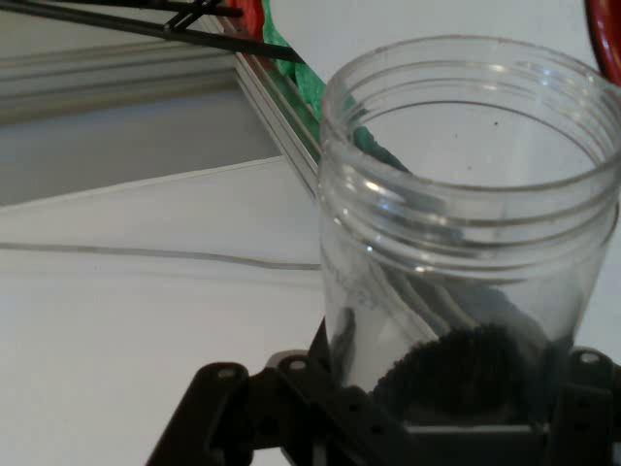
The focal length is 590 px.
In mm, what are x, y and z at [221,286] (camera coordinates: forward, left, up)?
(660, 100, -61)

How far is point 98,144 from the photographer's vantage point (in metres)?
0.882

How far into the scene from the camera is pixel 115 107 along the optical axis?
0.964 metres

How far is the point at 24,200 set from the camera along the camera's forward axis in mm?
783

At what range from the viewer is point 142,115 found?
95.0 cm

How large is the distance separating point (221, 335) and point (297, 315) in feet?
0.270

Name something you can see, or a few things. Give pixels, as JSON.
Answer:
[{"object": "jar", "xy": [466, 244]}]

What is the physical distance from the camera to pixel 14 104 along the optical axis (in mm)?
933

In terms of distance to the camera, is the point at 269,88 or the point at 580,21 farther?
the point at 269,88

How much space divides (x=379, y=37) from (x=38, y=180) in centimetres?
55.7

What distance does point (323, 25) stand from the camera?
1.858ft

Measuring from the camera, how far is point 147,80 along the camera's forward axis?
38.82 inches

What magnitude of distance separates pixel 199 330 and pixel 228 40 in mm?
348

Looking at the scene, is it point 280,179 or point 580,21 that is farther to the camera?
point 280,179

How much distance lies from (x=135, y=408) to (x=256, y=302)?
16.5 cm

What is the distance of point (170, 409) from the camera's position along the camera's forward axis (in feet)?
1.789

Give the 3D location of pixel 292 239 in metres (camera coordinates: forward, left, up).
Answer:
(0.719, 0.022, -0.008)

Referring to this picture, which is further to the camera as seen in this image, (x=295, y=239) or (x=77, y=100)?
(x=77, y=100)
